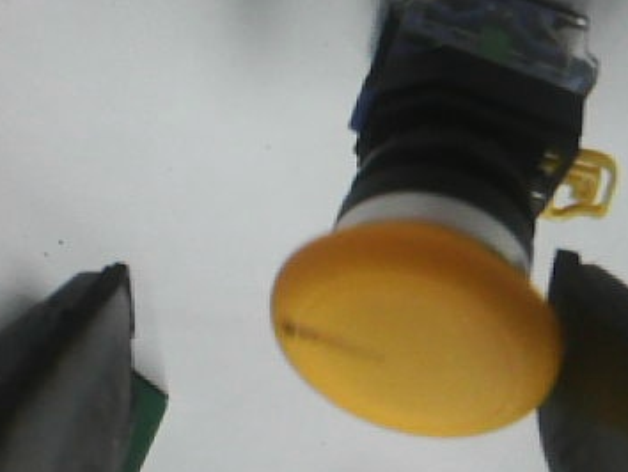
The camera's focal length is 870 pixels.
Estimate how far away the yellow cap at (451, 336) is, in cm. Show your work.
Physical span ≈ 3.8 cm
Edges: (274, 286), (557, 367)
Apparent span = sqrt((557 - 274)^2 + (367 - 286)^2) = 294 px
Distance from the camera = focal length * physical span / apparent span = 870 * 3.8 / 294 = 11.2 cm
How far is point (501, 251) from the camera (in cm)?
11.0
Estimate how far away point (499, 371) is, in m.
0.110
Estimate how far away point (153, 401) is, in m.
0.263
